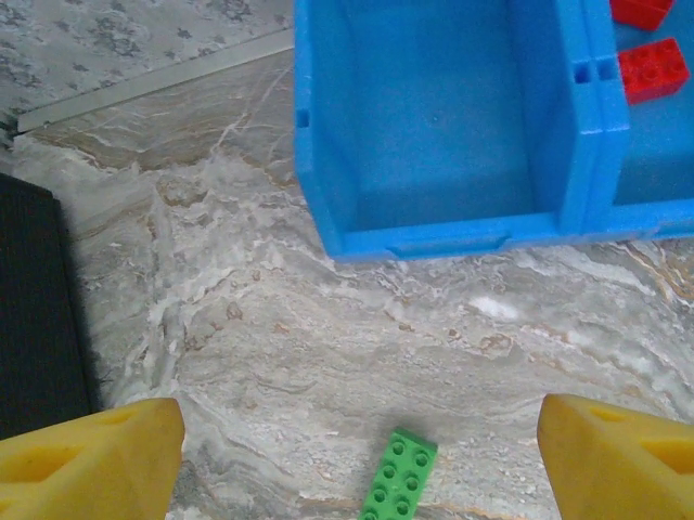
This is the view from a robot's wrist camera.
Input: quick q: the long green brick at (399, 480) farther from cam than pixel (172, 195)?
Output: No.
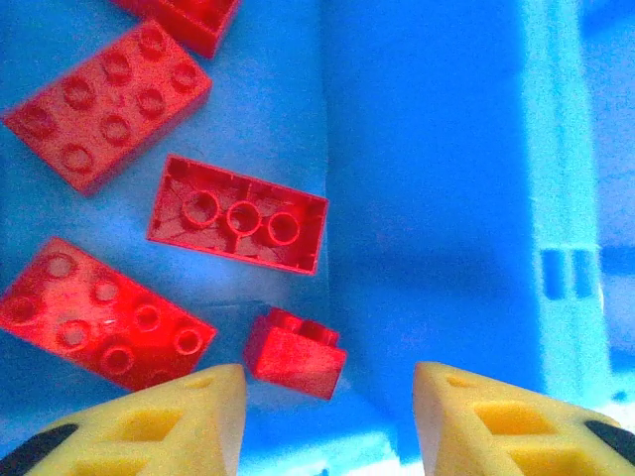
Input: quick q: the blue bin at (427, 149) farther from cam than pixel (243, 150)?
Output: No.
